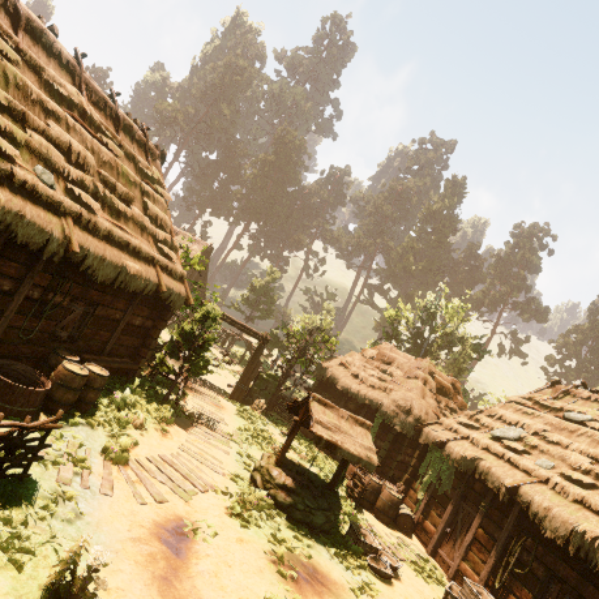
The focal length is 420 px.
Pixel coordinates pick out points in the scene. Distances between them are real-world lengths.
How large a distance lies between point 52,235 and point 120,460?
492cm

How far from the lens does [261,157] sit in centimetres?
6149

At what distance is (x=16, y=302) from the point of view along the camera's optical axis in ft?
28.6

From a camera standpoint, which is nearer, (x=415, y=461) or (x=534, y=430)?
(x=534, y=430)

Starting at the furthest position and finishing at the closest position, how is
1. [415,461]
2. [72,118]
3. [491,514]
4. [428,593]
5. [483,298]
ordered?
[483,298] → [415,461] → [491,514] → [428,593] → [72,118]

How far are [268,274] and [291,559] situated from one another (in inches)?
1474

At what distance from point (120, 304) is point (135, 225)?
2.46 metres

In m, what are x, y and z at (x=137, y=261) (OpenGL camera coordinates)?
(-4.76, 1.13, -11.84)

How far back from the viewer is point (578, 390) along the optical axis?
17348 millimetres

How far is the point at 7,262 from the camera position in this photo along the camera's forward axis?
819 cm

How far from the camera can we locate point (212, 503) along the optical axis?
30.6ft

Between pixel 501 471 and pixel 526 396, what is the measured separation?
626cm

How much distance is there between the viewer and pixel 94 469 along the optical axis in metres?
7.91

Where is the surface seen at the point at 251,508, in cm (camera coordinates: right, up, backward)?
(-114, -474, -957)

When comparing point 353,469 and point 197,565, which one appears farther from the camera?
point 353,469

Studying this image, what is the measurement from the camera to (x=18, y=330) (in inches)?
365

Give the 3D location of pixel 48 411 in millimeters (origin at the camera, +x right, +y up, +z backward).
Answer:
(-5460, -2418, -8728)

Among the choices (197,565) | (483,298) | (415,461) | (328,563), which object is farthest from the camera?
(483,298)

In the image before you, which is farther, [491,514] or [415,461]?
[415,461]

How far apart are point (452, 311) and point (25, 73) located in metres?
32.7

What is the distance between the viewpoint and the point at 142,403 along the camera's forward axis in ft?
39.1

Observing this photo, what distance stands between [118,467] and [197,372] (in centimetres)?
571

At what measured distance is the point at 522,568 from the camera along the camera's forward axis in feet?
36.8
